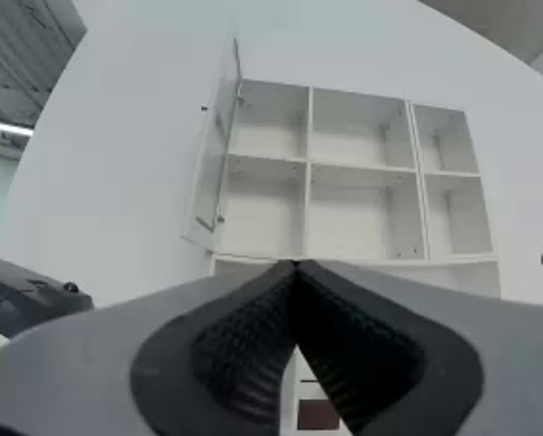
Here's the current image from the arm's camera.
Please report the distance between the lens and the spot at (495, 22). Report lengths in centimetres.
387.6
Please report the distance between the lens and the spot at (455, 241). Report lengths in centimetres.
112.8
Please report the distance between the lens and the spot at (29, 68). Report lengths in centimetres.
207.8
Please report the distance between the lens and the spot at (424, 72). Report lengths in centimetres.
136.5
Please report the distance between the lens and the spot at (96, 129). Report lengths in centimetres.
120.5
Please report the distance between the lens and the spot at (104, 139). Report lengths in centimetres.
119.5
